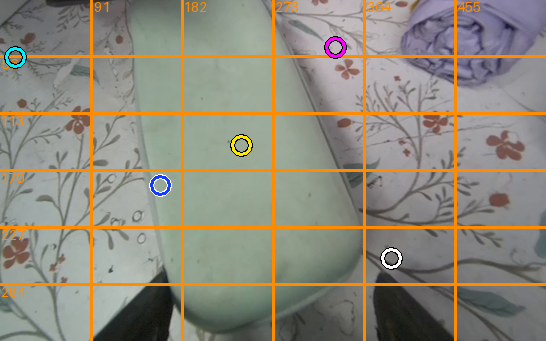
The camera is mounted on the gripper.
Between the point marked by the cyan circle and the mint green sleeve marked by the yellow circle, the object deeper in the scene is the point marked by the cyan circle.
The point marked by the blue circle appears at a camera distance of 10.2cm.
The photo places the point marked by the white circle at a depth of 12.4cm.
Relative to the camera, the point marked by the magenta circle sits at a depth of 16.1cm.
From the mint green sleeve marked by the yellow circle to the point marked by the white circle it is 8.8cm.
